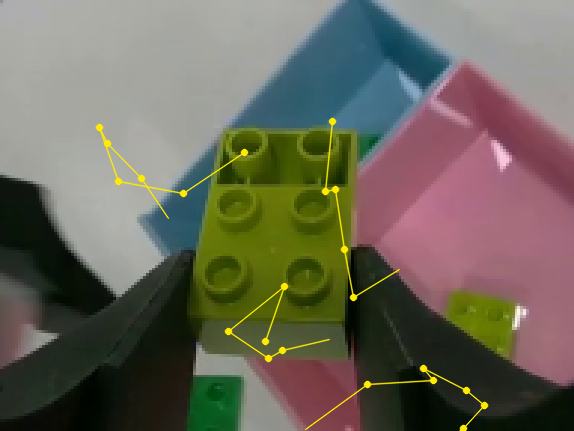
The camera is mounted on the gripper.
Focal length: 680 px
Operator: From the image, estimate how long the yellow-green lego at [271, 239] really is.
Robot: Roughly 0.049 metres.
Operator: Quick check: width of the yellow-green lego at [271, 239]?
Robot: About 0.031 metres.
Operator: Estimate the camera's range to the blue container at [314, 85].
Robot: The blue container at [314, 85] sits about 0.364 metres away.
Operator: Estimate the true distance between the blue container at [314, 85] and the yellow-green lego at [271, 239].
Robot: Somewhere around 0.237 metres.
